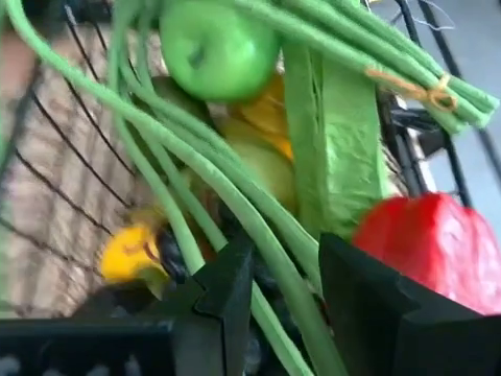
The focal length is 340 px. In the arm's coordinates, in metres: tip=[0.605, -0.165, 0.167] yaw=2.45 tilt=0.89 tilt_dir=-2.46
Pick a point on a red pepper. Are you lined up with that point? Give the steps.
Red pepper: pixel (429, 236)
Spot straight below the gripper: (224, 316)
Offset right in the image ~ 0.064 m
Offset up in the image ~ 0.013 m
Image right, in the arm's axes = (cos(yaw), sin(yaw)) = (cos(2.45), sin(2.45)) = (-0.770, 0.638)
Image up, in the arm's axes = (-sin(yaw), cos(yaw)) = (-0.638, -0.770)
Move = offset right * image right + offset up * image up = 0.064 * (-0.770, 0.638) + 0.013 * (-0.638, -0.770) = (-0.058, 0.031) m
New position = tip + move = (0.605, -0.165) + (-0.058, 0.031) = (0.547, -0.134) m
Distance to move = sqrt((-0.058)**2 + 0.031**2) = 0.066 m
Lined up (within 0.02 m)? 0.066 >= 0.02, so no
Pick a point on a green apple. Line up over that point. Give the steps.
Green apple: pixel (220, 47)
Spot straight below the gripper: (224, 316)
Offset right in the image ~ -0.026 m
Offset up in the image ~ 0.127 m
Image right, in the arm's axes = (cos(yaw), sin(yaw)) = (cos(2.45), sin(2.45)) = (-0.770, 0.638)
Image up, in the arm's axes = (-sin(yaw), cos(yaw)) = (-0.638, -0.770)
Move = offset right * image right + offset up * image up = -0.026 * (-0.770, 0.638) + 0.127 * (-0.638, -0.770) = (-0.061, -0.114) m
New position = tip + move = (0.605, -0.165) + (-0.061, -0.114) = (0.544, -0.279) m
Distance to move = sqrt((-0.061)**2 + (-0.114)**2) = 0.129 m
Lined up already (within 0.02 m)? 0.129 >= 0.02, so no
